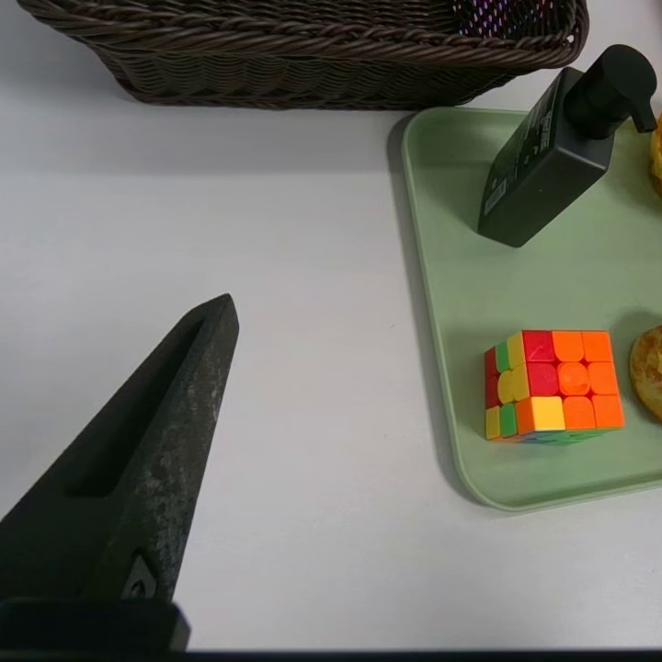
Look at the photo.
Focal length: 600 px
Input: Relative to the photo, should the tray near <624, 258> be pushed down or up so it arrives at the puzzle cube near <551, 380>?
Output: down
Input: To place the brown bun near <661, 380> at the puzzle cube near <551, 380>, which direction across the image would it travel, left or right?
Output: left
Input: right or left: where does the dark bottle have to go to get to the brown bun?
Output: right
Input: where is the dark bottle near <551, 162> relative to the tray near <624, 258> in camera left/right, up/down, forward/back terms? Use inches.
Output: 3.1 in to the left, 1.4 in up, 4.4 in back
